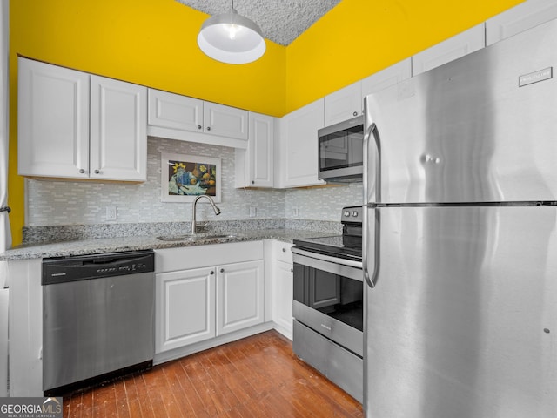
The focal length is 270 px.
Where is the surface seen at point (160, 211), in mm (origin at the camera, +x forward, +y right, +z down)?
(2486, -1088, 20)

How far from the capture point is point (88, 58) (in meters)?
2.16

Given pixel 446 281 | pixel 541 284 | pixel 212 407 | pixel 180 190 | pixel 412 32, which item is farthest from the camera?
pixel 180 190

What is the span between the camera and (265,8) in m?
2.59

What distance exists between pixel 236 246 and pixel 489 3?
7.59ft

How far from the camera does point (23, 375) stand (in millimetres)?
1530

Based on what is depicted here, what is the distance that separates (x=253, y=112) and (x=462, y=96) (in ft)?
6.72

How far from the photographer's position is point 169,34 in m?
2.51

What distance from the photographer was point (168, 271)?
195cm

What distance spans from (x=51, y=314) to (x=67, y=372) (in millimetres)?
364

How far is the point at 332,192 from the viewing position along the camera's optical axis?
2.69m

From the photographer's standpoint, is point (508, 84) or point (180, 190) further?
point (180, 190)

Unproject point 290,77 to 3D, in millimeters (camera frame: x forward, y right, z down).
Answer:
(3254, 142, -1581)

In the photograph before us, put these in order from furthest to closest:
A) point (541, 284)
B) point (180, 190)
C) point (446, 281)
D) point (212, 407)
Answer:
1. point (180, 190)
2. point (212, 407)
3. point (446, 281)
4. point (541, 284)

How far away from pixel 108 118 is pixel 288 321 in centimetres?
212

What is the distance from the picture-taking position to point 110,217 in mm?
2248

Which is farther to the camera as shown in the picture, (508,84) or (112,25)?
(112,25)

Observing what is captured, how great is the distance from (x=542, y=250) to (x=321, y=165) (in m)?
1.54

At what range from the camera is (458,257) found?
3.27ft

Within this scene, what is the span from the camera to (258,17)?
8.93 ft

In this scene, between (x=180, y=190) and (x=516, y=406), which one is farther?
(x=180, y=190)

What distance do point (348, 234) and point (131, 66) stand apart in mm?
2315

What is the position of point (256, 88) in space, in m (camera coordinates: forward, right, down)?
(3.08, -0.25, -1.38)
